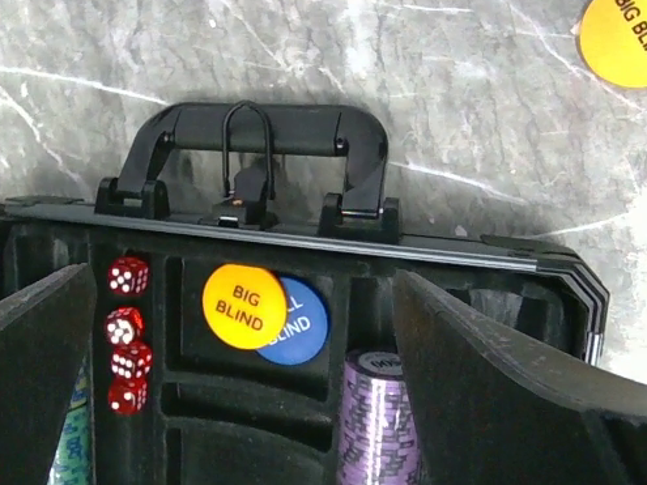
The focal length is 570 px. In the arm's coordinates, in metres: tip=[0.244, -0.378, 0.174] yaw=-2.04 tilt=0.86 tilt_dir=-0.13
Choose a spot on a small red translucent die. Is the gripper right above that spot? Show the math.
Small red translucent die: pixel (128, 272)
Spot straight below the gripper: (337, 237)
Error right in the image ≈ -0.126 m
Error up in the image ≈ -0.029 m
Image right, in the arm's axes = (cos(yaw), sin(yaw)) = (cos(-2.04), sin(-2.04)) = (-0.452, -0.892)
Image up, in the arm's axes = (-sin(yaw), cos(yaw)) = (0.892, -0.452)
Move = error right · image right + error up · image up = -0.126 · (-0.452, -0.892) + (-0.029) · (0.892, -0.452) = (0.031, 0.126) m
Goal = tip + move = (0.244, -0.378) + (0.031, 0.126) = (0.275, -0.252) m
Length of the move = √(0.031² + 0.126²) = 0.130 m
Lined up (within 0.02 m)? 0.130 ≥ 0.02, so no
